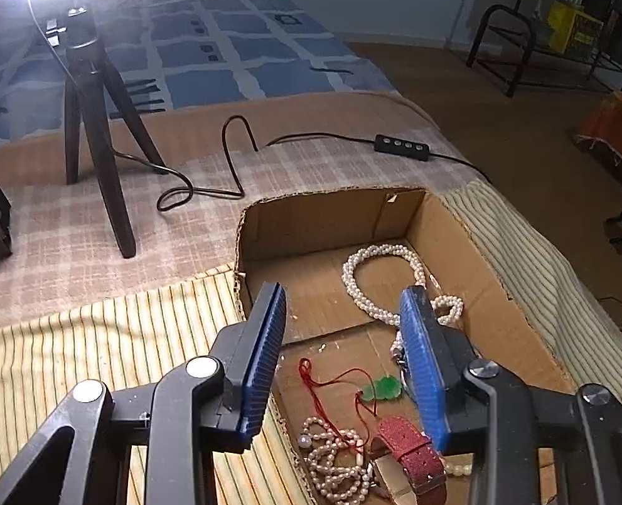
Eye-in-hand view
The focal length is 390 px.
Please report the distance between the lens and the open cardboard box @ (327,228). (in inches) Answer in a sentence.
The distance from the camera to the open cardboard box @ (327,228) is 12.4 in.
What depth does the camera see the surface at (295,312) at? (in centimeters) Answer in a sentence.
Relative to the camera, the surface at (295,312) sits at a depth of 28.7 cm.
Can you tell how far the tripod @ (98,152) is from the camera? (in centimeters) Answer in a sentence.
The estimated depth of the tripod @ (98,152) from the camera is 26.6 cm.
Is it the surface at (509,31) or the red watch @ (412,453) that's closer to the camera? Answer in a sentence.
Looking at the surface at (509,31) and the red watch @ (412,453), the camera sits closer to the red watch @ (412,453).
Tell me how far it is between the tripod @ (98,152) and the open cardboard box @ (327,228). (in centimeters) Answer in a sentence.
The tripod @ (98,152) and the open cardboard box @ (327,228) are 19.6 cm apart.
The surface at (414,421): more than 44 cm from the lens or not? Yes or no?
No
